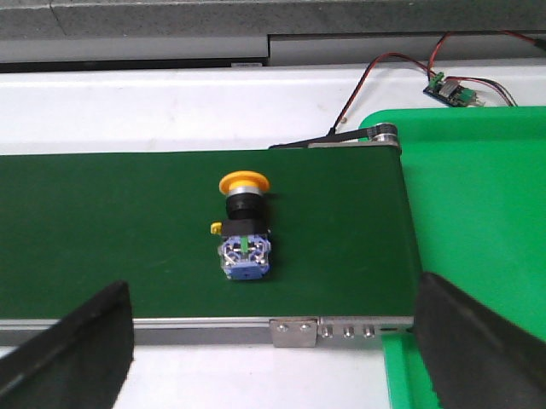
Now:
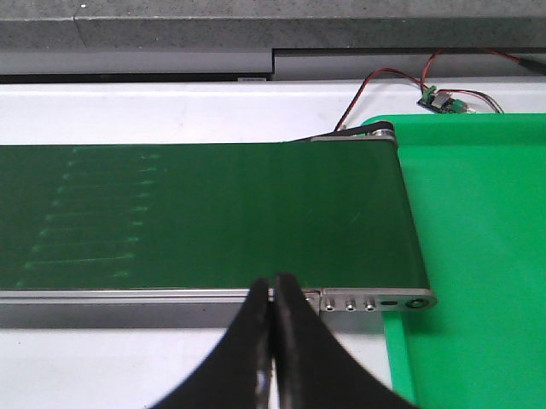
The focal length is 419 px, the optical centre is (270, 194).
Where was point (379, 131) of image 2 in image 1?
[381, 136]
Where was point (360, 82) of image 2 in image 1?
[363, 67]
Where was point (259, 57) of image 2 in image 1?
[254, 42]
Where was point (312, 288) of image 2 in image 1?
[309, 316]
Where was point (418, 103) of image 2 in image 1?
[424, 91]
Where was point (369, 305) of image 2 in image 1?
[368, 333]
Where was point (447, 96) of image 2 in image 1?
[455, 84]
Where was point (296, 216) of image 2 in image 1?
[292, 235]
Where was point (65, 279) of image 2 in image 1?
[52, 308]
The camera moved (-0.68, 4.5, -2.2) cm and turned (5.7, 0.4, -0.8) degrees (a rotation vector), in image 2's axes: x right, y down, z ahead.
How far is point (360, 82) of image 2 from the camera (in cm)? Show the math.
Same point in image 1: (363, 67)
Lens distortion: small
With the camera's turn undone = (363, 67) rotated by (-5.7, -0.4, 0.8) degrees = (359, 113)
Disparity in y = 113 - 82 = 31 px
Pixels from centre = 113 - 194 = -81 px
Depth = (focal length * move down - pixels from centre * move ahead) / disparity = (419 * 4.5 - (-81) * (-2.2)) / 31 = (1885.5 - 178.2) / 31 = 1707.3 / 31 = 55.1 cm
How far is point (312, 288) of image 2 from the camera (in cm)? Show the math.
Same point in image 1: (309, 316)
Lens distortion: small
With the camera's turn undone = (309, 316) rotated by (-5.7, -0.4, 0.8) degrees = (305, 363)
Disparity in y = 363 - 288 = 75 px
Pixels from centre = 363 - 194 = 169 px
Depth = (focal length * move down - pixels from centre * move ahead) / disparity = (419 * 4.5 - 169 * (-2.2)) / 75 = (1885.5 - (-371.8)) / 75 = 2257.3 / 75 = 30.1 cm
